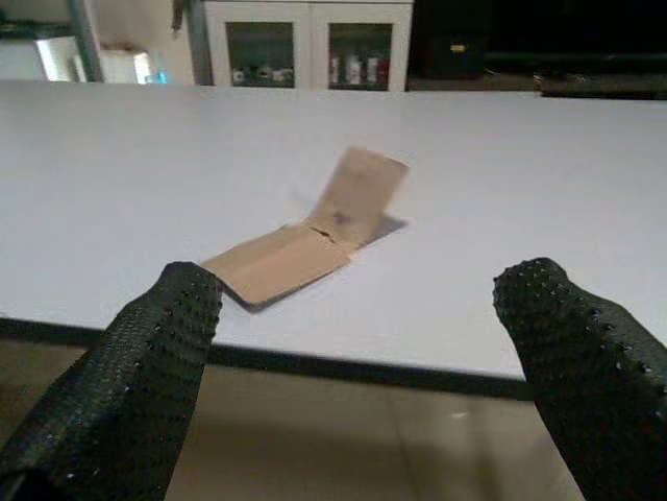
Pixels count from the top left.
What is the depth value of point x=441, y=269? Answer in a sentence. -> From the viewpoint of this photo, point x=441, y=269 is 279 millimeters away.
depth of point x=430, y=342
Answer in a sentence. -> Seen from the camera, point x=430, y=342 lies at a depth of 222 millimeters.
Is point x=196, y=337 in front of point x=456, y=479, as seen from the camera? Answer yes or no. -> Yes
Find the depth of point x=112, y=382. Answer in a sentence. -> Point x=112, y=382 has a depth from the camera of 61 millimeters.
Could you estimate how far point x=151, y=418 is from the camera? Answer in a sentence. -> Seen from the camera, point x=151, y=418 lies at a depth of 65 millimeters.
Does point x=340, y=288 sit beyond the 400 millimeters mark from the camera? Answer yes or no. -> No
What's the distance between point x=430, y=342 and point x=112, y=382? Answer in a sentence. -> As the crow flies, point x=430, y=342 to point x=112, y=382 is 185 millimeters.
